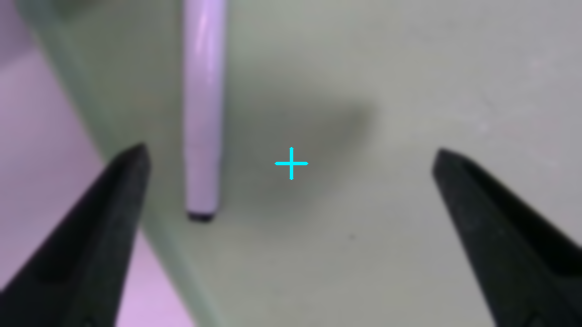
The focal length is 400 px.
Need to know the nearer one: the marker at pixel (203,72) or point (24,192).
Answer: The marker at pixel (203,72), I think.
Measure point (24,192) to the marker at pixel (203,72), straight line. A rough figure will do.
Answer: Best guess: 122 millimetres.
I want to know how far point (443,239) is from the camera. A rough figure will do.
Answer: 181 millimetres or so.
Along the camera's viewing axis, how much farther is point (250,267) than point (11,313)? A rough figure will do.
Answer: Just about 132 millimetres.
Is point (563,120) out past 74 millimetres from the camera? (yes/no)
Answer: Yes.
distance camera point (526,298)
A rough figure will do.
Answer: Somewhere near 83 millimetres.
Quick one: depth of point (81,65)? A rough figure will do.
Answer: Looks like 174 millimetres.
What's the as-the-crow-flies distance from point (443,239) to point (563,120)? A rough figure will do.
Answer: I get 66 millimetres.
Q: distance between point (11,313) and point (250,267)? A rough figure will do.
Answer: I get 137 millimetres.
